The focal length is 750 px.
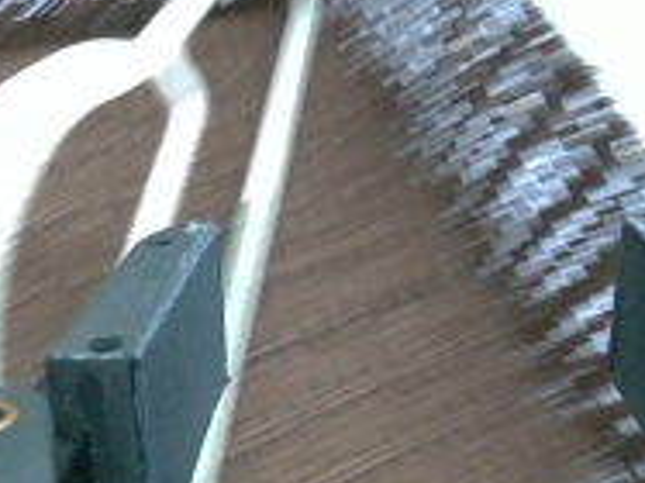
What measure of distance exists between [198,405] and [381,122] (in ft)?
0.857

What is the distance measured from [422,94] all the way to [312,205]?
6.6cm

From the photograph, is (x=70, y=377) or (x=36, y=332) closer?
(x=70, y=377)

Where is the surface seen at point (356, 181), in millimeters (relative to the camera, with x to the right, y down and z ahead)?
(15, -26, 323)

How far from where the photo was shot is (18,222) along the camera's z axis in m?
0.287

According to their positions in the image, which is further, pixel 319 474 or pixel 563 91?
pixel 319 474

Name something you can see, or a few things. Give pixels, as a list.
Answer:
- cream hanger [1,236]

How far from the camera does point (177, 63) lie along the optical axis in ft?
1.112

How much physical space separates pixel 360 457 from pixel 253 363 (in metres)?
0.050

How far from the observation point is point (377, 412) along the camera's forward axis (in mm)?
273

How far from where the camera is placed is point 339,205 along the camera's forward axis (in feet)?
1.035

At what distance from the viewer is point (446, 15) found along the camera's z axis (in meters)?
0.282

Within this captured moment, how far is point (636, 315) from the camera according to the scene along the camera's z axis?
0.320 feet

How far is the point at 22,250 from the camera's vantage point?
28.2 centimetres

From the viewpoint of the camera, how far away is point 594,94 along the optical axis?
0.226 metres

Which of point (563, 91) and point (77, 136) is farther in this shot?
point (77, 136)

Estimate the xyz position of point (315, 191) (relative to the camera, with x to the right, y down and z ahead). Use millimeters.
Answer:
(-2, -21, 317)
